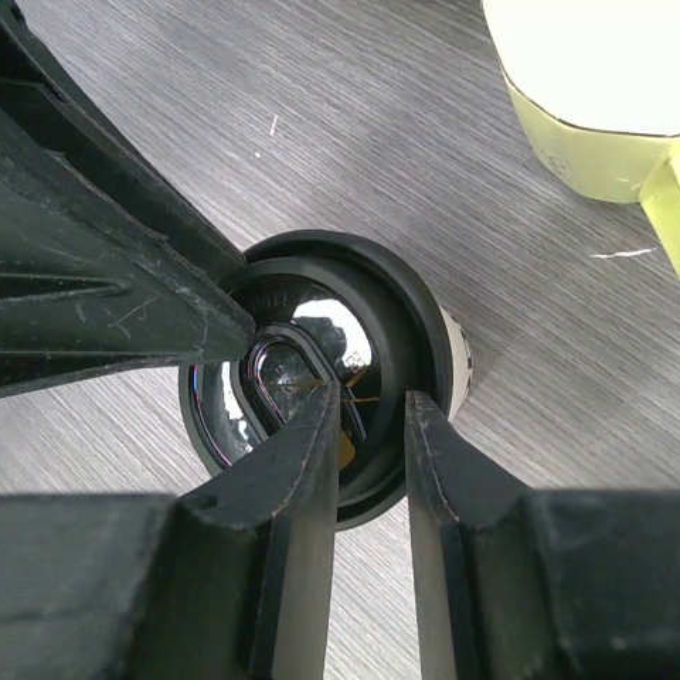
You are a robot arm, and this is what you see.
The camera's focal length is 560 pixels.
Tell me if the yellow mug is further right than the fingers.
Yes
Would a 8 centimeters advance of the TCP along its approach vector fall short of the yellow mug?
No
